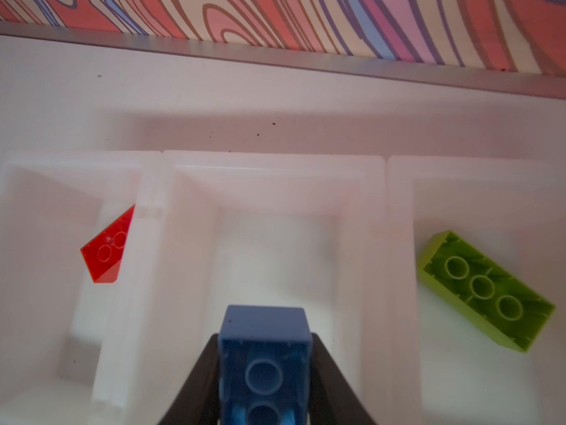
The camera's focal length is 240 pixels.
Q: Of the red lego seen at (102,251) and the blue lego seen at (277,393), which one is closer to the gripper's fingertips?
A: blue lego
Q: right or left: where does the red lego seen at (102,251) have to go to get to the green brick seen at (506,309)?
A: right
Q: Compared with the green brick seen at (506,309), is the blue lego seen at (277,393) closer to the camera or farther from it?
A: closer
